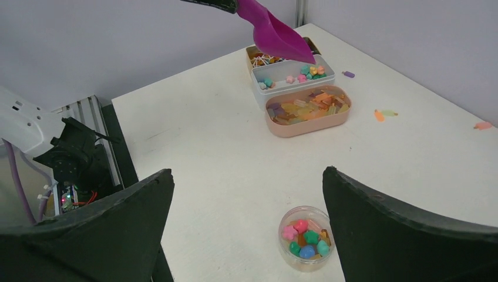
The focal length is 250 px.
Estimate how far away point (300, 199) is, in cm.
46.5
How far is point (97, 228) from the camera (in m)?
0.074
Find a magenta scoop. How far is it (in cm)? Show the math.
Position in the image: (279, 41)
Endpoints: (261, 50), (283, 23)
Size in the image = √((283 − 261)² + (50 − 23)²) = 35 px
Actual size ≈ 5.1 cm
Depth = focal length × actual size ÷ size in the image = 250 × 5.1 ÷ 35 = 36.4 cm
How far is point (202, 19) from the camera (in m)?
0.743
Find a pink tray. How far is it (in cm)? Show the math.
Position in the image: (291, 130)
Endpoints: (266, 120), (350, 100)
Size in the image = √((350 − 266)² + (120 − 100)²) = 86 px
Actual size ≈ 19.8 cm
Depth = focal length × actual size ÷ size in the image = 250 × 19.8 ÷ 86 = 57.6 cm
